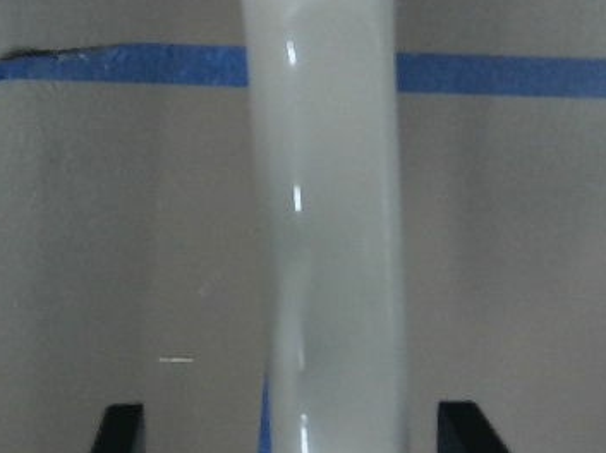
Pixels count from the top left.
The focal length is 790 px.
Straight-line distance, the point at (304, 157) to the brush handle seen at (323, 88)?
Answer: 11 millimeters
What depth would a depth sensor at the camera report for the point at (304, 157)?
A. 117 millimeters
B. 54 millimeters
C. 25 millimeters
D. 12 millimeters
Answer: A
Estimate the real-world distance between the point at (103, 177) and the point at (596, 313).
A. 291 millimeters
B. 67 millimeters
C. 139 millimeters
Answer: C
How far do you reckon the point at (414, 211) is from the point at (442, 50)?
A. 9 millimeters
B. 4 millimeters
C. 44 millimeters
D. 20 millimeters
Answer: C
Let me know the depth of the point at (596, 313).
A. 97 millimeters
B. 229 millimeters
C. 150 millimeters
D. 64 millimeters
Answer: B
What's the camera depth reading for the brush handle seen at (323, 88)?
A. 114 millimeters
B. 18 millimeters
C. 61 millimeters
D. 33 millimeters
Answer: A
From the camera, how far is the point at (442, 50)?
A. 371 millimeters
B. 182 millimeters
Answer: B
